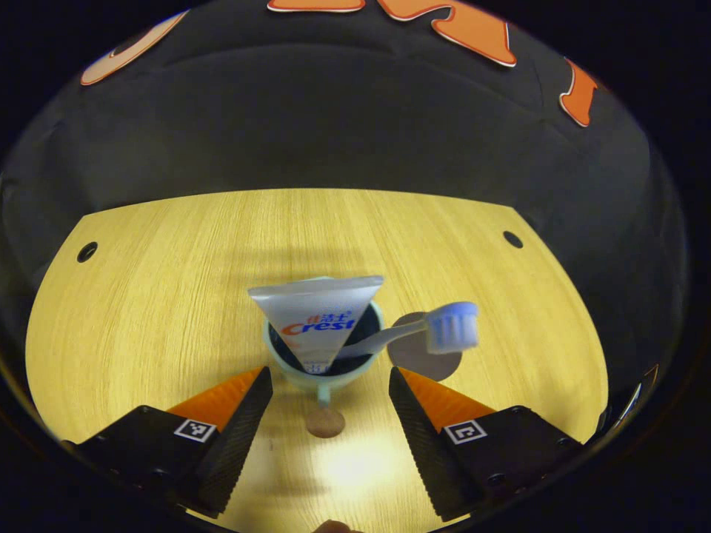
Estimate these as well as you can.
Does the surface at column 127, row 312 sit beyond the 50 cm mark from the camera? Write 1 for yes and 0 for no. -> 0
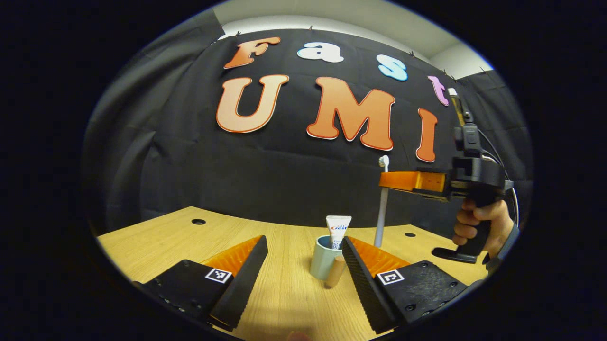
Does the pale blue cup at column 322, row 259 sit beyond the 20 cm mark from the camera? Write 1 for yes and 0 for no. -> 1
